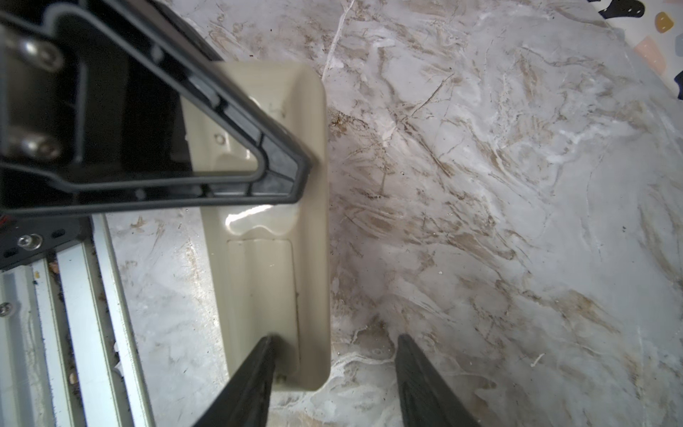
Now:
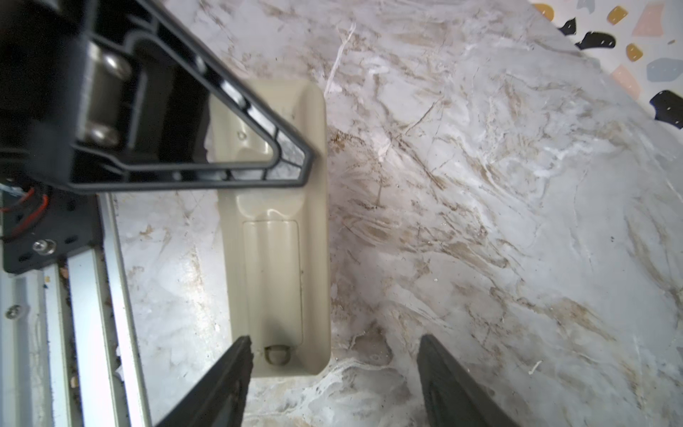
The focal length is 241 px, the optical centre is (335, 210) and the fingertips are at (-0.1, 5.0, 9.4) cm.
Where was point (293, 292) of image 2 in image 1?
[288, 317]
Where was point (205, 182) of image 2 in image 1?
[177, 200]
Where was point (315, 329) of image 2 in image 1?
[313, 349]
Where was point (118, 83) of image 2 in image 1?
[48, 76]
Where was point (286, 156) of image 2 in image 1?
[274, 167]
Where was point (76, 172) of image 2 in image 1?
[9, 194]
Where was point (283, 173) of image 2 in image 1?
[272, 188]
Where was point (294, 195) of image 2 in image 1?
[287, 210]
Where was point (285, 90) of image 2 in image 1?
[274, 78]
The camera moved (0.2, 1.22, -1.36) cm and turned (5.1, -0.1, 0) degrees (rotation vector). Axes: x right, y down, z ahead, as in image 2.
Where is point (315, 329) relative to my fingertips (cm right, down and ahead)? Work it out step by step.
Same point in image 1: (313, 349)
Lens distortion: small
Corrected for the turn = (313, 349) rotated by (-5.1, 0.1, 0) degrees = (312, 379)
Disparity in y = 379 − 329 = 50 px
Pixels from centre = 379 − 210 = 169 px
Depth = (focal length × move down − pixels from centre × move ahead) / disparity = (241 × 1.22 − 169 × (-1.36)) / 50 = (294.02 − (-229.84)) / 50 = 523.86 / 50 = 10.5 cm
Right of the camera ≈ -0.9 cm
Down from the camera ≈ 4.9 cm
From the fingertips = (right, down, depth) − fingertips = (-0.9, 4.9, 10.5) − (-0.1, 5.0, 9.4) = (-0.8, -0.1, 1.1) cm
Would the fingertips close on that exact spot? maybe
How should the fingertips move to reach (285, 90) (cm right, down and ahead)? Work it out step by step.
Same point in image 1: (274, 78)
Lens distortion: small
Corrected for the turn = (274, 78) rotated by (-5.1, 0.1, 0) degrees = (277, 105)
Disparity in y = 105 − 90 = 15 px
Pixels from centre = 105 − 210 = -105 px
Depth = (focal length × move down − pixels from centre × move ahead) / disparity = (241 × 1.22 − (-105) × (-1.36)) / 15 = (294.02 − 142.8) / 15 = 151.22 / 15 = 10.1 cm
Right of the camera ≈ -2.1 cm
Down from the camera ≈ -4.7 cm
From the fingertips = (right, down, depth) − fingertips = (-2.1, -4.7, 10.1) − (-0.1, 5.0, 9.4) = (-2.0, -9.7, 0.7) cm
Would the fingertips close on that exact spot? no
